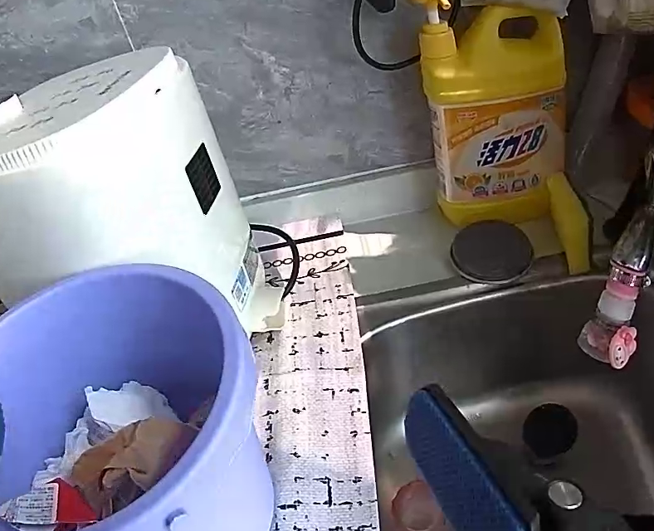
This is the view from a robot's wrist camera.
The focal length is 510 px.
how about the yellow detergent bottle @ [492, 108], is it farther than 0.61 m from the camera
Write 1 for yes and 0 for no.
0

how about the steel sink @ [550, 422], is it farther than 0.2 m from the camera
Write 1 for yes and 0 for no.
1

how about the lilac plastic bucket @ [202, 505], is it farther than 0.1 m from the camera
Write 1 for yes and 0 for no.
1

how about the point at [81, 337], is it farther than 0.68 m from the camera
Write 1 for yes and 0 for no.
0

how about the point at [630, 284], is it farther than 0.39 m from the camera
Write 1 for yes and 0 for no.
0

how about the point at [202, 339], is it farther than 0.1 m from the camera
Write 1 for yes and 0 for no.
1

